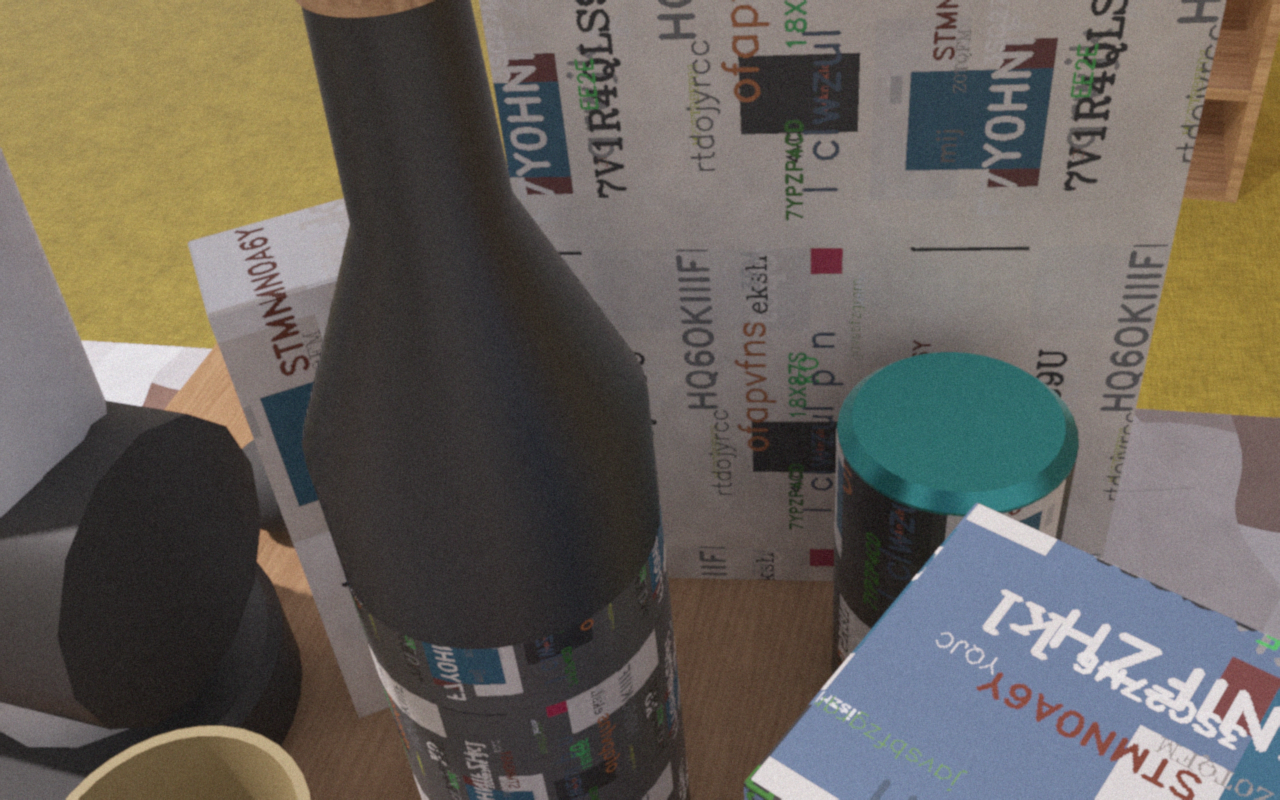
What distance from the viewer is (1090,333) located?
1.302 ft

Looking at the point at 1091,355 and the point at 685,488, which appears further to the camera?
the point at 685,488

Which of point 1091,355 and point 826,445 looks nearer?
point 1091,355

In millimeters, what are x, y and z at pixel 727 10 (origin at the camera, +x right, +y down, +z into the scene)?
(23, -101, 340)

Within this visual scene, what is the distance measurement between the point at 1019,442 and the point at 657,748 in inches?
5.00

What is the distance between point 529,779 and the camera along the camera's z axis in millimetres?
317

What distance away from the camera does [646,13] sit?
343 millimetres

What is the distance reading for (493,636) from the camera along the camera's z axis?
0.281 metres

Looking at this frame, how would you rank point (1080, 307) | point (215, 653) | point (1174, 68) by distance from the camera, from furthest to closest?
point (215, 653)
point (1080, 307)
point (1174, 68)

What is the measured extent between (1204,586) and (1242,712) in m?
0.297

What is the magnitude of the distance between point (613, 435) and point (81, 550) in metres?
0.167

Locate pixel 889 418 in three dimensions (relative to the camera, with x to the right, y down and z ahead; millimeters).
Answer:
(70, 5, 368)

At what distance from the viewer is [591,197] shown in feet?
1.254

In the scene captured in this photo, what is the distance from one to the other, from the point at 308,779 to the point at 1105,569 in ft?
1.003

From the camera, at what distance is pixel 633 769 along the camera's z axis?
0.332 meters

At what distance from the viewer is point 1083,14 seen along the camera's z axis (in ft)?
1.087

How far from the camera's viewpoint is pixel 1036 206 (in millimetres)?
369

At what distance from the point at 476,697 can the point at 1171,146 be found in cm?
23.2

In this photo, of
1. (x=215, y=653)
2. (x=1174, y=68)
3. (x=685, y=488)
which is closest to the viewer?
(x=1174, y=68)

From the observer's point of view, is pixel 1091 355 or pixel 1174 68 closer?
pixel 1174 68

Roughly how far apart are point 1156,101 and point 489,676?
225mm

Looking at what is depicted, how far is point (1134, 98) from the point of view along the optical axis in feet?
1.132

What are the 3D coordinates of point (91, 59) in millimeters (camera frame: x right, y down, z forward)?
(-961, -597, 2306)
